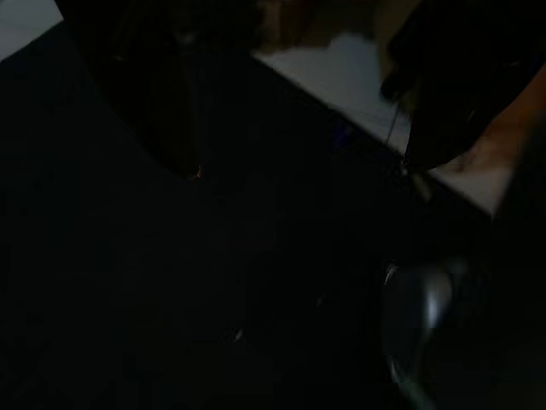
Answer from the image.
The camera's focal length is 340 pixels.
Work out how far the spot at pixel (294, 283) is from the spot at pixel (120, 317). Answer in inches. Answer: Around 11.3 inches, point to point.
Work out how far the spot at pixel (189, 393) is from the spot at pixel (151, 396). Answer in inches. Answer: Around 2.2 inches, point to point.
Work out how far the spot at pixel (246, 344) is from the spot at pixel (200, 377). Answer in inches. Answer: Around 3.1 inches, point to point.
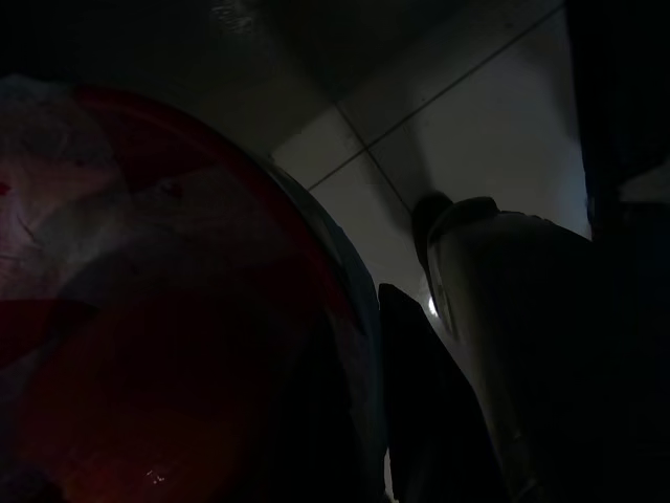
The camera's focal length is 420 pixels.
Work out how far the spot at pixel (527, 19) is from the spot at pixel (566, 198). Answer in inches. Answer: Around 10.0 inches, point to point.
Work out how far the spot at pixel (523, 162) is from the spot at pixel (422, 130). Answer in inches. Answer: Around 6.1 inches, point to point.
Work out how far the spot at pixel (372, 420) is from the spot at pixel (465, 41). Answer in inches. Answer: Around 24.4 inches, point to point.
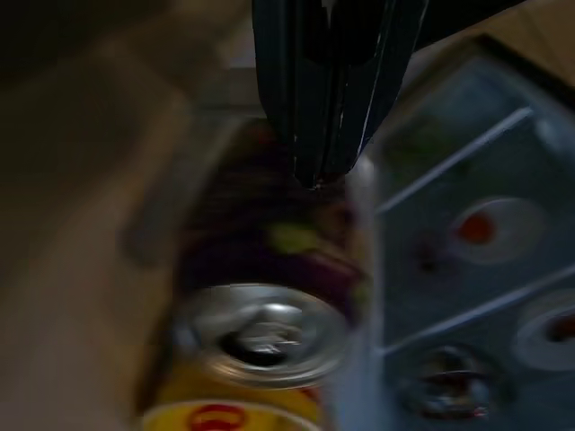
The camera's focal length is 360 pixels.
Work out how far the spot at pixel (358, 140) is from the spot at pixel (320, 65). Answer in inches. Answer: Around 0.9 inches, point to point.
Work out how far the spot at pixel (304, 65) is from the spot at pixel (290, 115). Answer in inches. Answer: Around 0.5 inches, point to point.
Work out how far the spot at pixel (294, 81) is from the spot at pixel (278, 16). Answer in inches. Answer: Around 0.5 inches, point to point.
